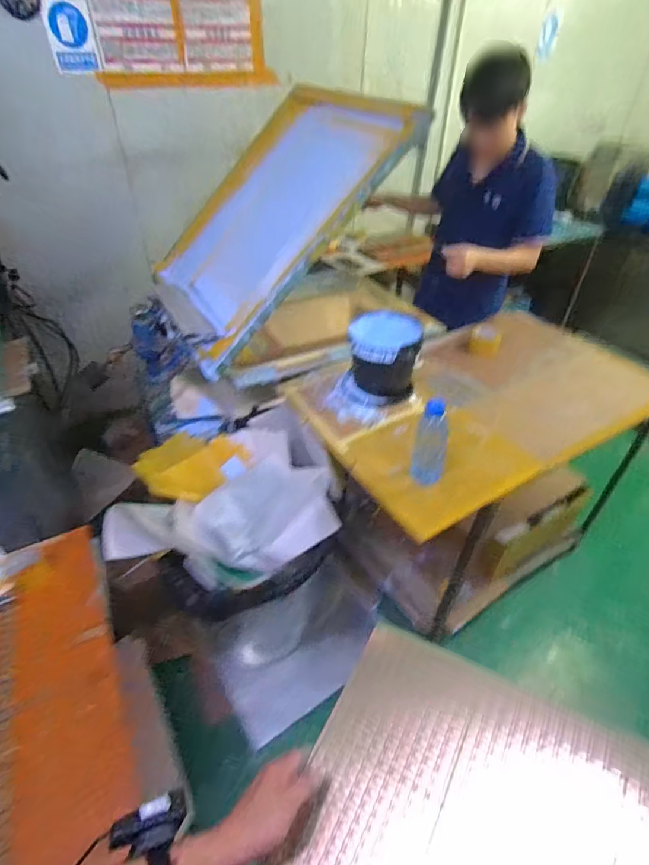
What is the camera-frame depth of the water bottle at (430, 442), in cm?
97.7
